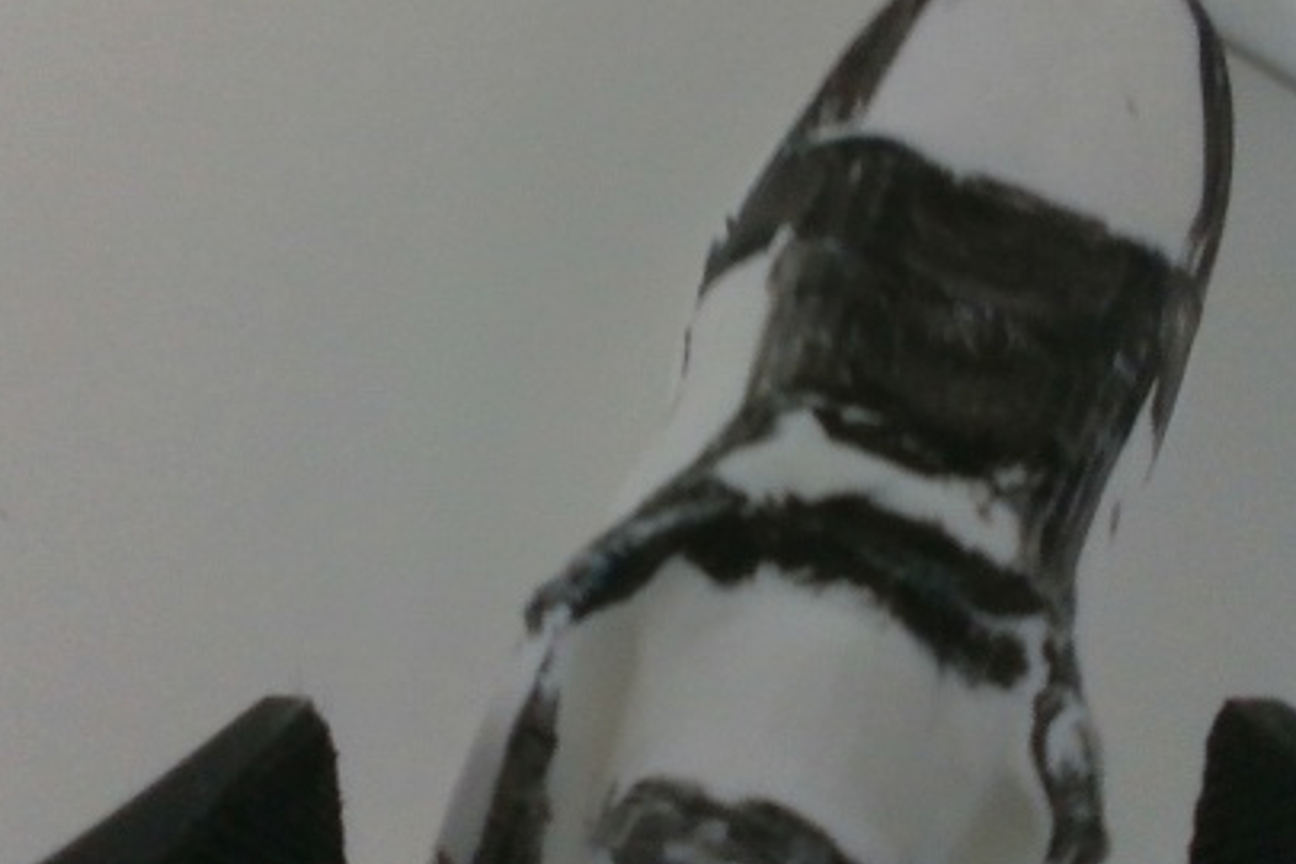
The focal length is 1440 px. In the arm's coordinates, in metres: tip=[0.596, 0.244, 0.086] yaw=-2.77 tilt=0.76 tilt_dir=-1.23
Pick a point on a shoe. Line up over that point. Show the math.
Shoe: pixel (782, 776)
Going straight down, the gripper lands at: (762, 810)
Offset right in the picture: about 0.000 m
Offset up in the picture: about 0.001 m
Picture right, in the arm's axes = (cos(yaw), sin(yaw)) = (cos(-2.77), sin(-2.77)) = (-0.932, -0.363)
Picture up, in the arm's axes = (-sin(yaw), cos(yaw)) = (0.363, -0.932)
Move = offset right * picture right + offset up * picture up = 0.000 * (-0.932, -0.363) + 0.001 * (0.363, -0.932) = (0.000, -0.001) m
Target = tip + move = (0.596, 0.244) + (0.000, -0.001) = (0.596, 0.243) m
Distance to move = sqrt(0.000^2 + (-0.001)^2) = 0.001 m
Lined up to begin with (within 0.02 m)? 0.001 < 0.02, so yes
